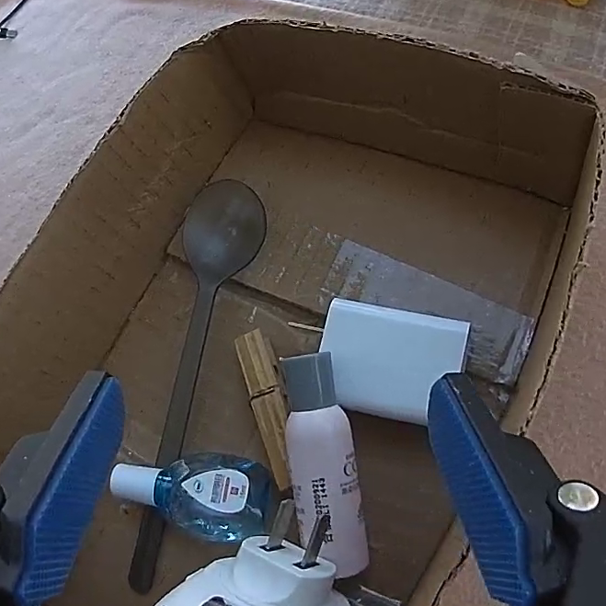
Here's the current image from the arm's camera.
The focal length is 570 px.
Width across the white tube, please. In centimetres, please. Answer in JSON.
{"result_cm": 2.0}

what is distance between the white charger at (x=394, y=353) and the white tube at (x=327, y=468)
In centimetres, please. Answer in JSON.
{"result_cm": 4.1}

Depth estimate for the open cardboard box, please. In centimetres, please. Answer in JSON.
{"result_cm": 21.8}

How far is the small blue bottle at (x=212, y=491) located from the grey spoon at (x=224, y=228)? In centimetres, please. Answer in JSON.
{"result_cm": 10.3}

